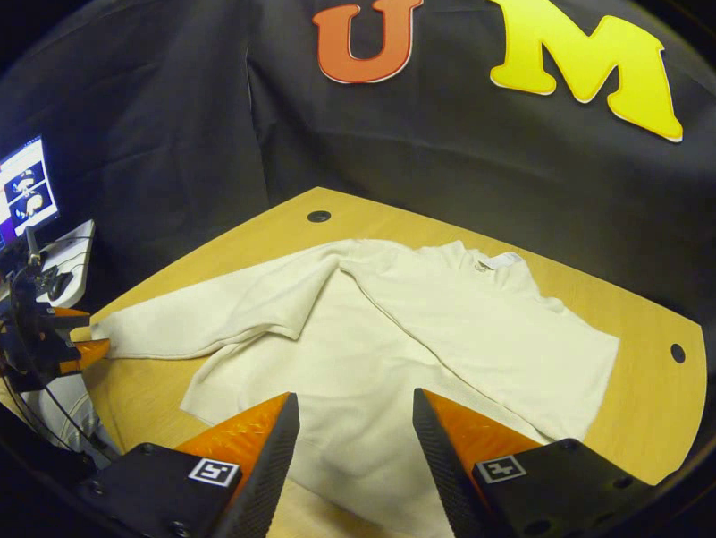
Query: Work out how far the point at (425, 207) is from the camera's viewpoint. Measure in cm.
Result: approximately 63.8 cm
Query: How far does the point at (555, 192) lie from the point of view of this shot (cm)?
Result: approximately 41.7 cm
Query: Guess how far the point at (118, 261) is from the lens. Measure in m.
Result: approximately 0.818 m
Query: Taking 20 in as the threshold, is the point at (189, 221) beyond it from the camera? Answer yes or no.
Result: yes
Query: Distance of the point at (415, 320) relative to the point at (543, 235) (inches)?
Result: approximately 13.9 in
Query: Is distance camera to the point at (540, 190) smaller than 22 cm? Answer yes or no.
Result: no
